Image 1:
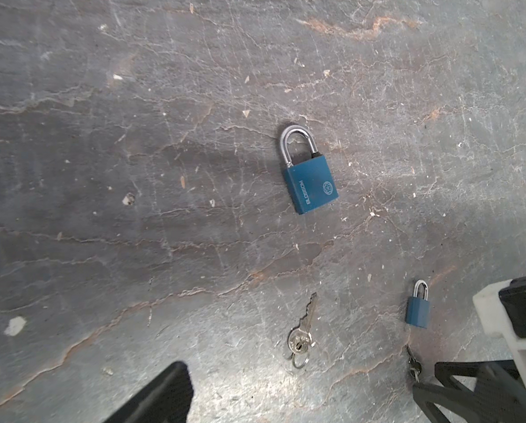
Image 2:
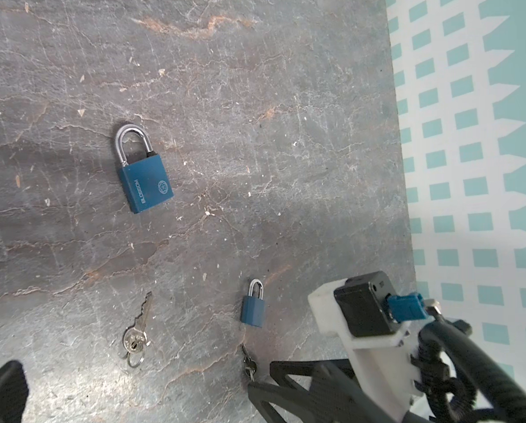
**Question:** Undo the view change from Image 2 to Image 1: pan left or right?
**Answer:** Right

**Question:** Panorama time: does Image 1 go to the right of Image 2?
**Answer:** No

